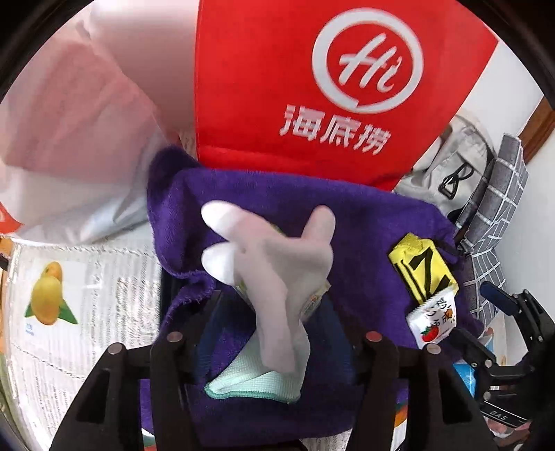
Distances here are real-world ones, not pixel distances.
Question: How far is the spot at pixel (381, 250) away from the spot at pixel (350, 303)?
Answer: 0.075 meters

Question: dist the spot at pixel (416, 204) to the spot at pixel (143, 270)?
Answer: 0.312 meters

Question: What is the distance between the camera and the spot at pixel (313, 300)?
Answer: 0.109 meters

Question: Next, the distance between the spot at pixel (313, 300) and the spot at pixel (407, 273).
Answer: 0.148 meters

